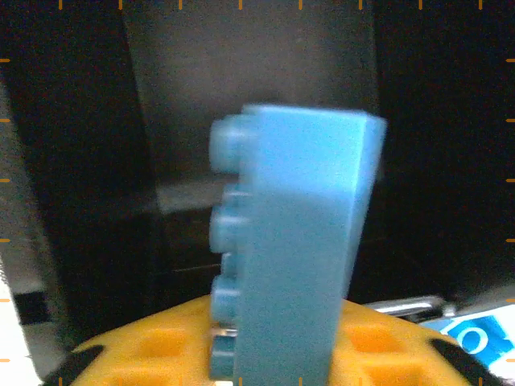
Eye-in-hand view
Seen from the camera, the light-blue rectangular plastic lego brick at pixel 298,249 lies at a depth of five centimetres.
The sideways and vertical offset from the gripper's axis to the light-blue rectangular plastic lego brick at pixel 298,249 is zero centimetres to the right and four centimetres up.
